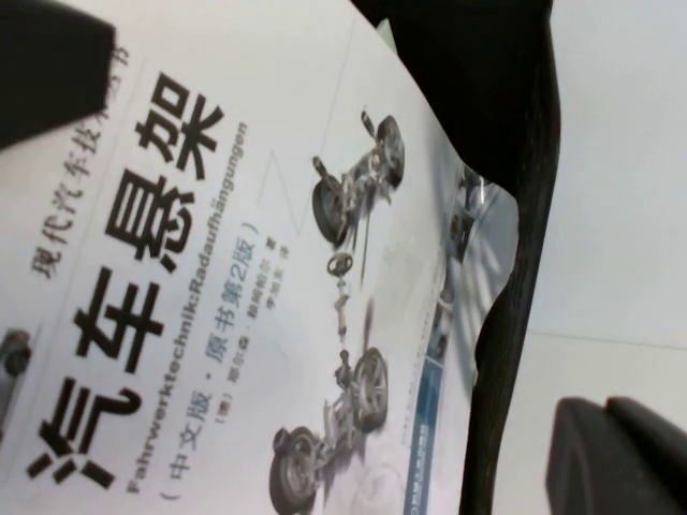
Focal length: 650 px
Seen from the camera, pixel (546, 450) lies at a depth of 0.433 meters.
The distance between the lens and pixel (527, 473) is 0.425 meters.
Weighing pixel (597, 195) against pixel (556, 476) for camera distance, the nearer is pixel (556, 476).
